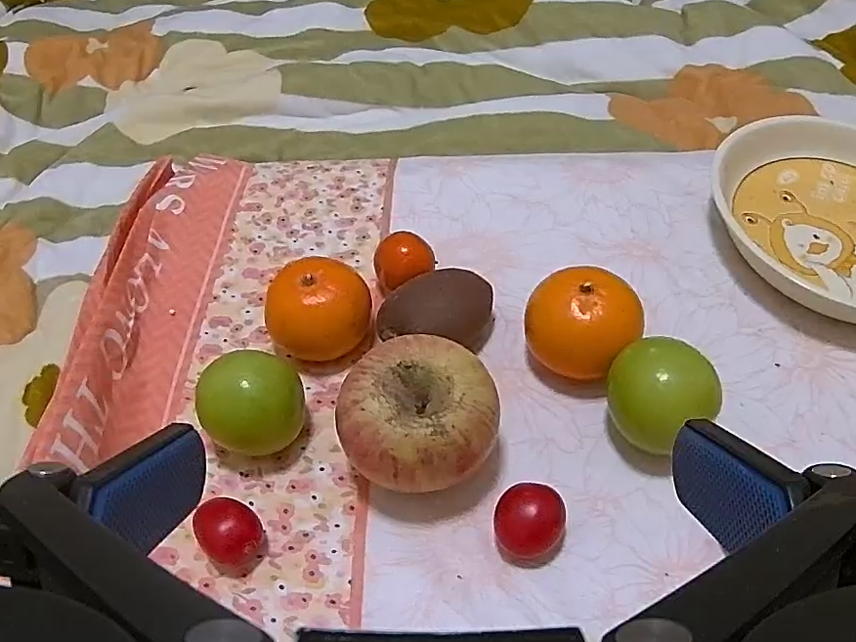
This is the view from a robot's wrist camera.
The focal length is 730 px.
If each object's y is its pixel distance from the top edge of the image, which is farther from zero, the apple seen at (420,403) or the kiwi?
(A) the kiwi
(B) the apple
B
Reading the photo row by row from the top, which of the kiwi or the apple would you reach first?
(A) the kiwi
(B) the apple
A
